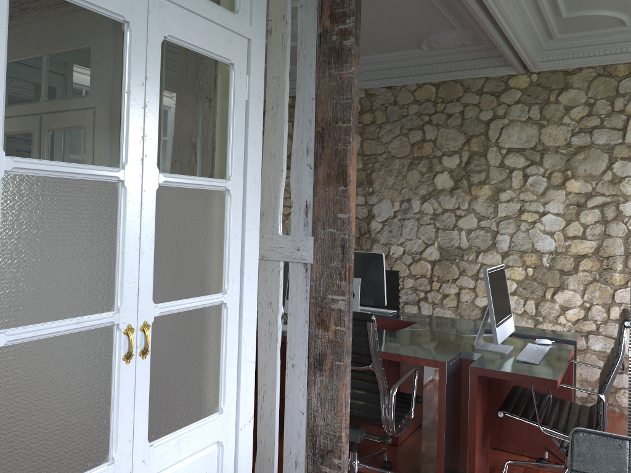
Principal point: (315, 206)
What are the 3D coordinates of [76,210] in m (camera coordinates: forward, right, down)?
(1.53, -0.67, 0.01)

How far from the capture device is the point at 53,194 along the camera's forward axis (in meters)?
1.46

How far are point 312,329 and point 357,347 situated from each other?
40 centimetres

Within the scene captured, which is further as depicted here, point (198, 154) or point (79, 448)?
point (198, 154)

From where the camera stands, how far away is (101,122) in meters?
1.59

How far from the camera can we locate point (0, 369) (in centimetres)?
135

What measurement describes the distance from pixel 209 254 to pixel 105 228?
0.47 meters

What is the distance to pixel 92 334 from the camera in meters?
1.58

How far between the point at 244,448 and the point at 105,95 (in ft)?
4.74

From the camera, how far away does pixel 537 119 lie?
4678 millimetres

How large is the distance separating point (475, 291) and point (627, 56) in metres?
2.28

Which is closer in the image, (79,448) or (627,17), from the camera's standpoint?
(79,448)

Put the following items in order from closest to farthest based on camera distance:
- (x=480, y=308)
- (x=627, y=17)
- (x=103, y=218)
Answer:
(x=103, y=218), (x=627, y=17), (x=480, y=308)

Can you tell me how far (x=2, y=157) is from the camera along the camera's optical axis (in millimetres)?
1330

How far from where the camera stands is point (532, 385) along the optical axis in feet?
9.19

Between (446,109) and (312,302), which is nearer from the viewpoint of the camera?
(312,302)

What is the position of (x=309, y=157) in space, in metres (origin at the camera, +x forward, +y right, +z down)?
(2.46, -0.03, -0.22)

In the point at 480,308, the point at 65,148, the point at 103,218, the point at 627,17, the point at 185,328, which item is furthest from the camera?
the point at 480,308

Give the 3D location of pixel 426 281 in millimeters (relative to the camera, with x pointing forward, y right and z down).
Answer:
(5128, 1045, 707)

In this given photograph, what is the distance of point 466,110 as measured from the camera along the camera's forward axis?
499 cm

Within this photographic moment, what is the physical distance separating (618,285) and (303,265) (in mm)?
3117

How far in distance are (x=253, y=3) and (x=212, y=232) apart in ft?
3.04

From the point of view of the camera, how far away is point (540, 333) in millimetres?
3700
